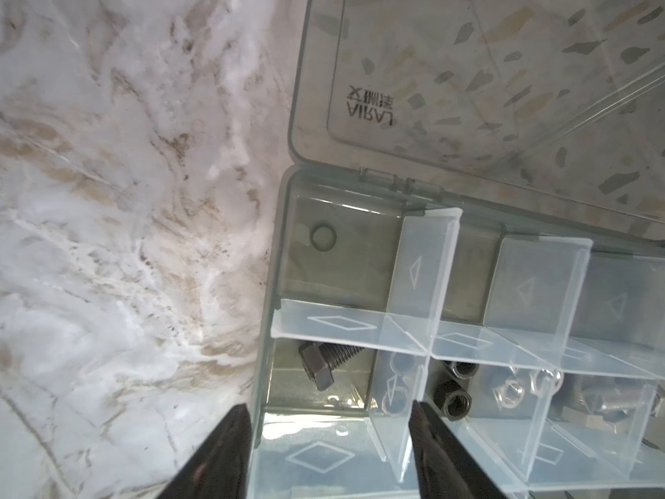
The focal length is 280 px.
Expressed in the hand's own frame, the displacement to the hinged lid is sixteen centimetres to the right, nine centimetres up and fifteen centimetres forward.
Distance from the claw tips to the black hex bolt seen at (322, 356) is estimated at seven centimetres.
